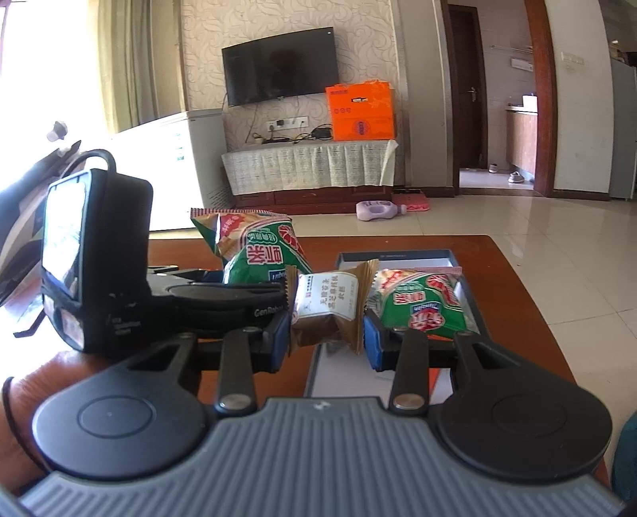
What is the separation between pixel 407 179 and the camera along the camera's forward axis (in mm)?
2255

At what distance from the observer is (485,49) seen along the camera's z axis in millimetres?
2534

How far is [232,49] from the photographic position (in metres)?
1.942

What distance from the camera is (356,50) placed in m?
1.902

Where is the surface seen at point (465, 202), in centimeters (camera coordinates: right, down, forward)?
(110.5, -33.5, 211.5)

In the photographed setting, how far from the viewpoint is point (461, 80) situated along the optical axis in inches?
112.00

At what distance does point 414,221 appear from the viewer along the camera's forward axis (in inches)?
72.46

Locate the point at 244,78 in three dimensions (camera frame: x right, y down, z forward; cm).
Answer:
(-65.0, -134.8, 205.3)

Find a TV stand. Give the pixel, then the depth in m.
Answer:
(311,163), 1.944 m

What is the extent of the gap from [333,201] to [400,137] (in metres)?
0.740

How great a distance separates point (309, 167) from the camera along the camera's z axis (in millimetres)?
1960

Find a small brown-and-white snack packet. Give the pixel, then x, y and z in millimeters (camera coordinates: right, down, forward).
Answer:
[328, 302], at (2, 25, 129)

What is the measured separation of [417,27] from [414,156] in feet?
3.483

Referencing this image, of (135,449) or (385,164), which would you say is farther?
(385,164)

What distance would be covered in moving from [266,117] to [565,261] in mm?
2362

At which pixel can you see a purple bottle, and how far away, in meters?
[378,210], 1.867 meters

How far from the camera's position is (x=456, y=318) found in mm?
273

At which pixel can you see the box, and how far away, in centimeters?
(398,256), 43.7 centimeters

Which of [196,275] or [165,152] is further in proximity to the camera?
[165,152]

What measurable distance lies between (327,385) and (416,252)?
0.799 feet
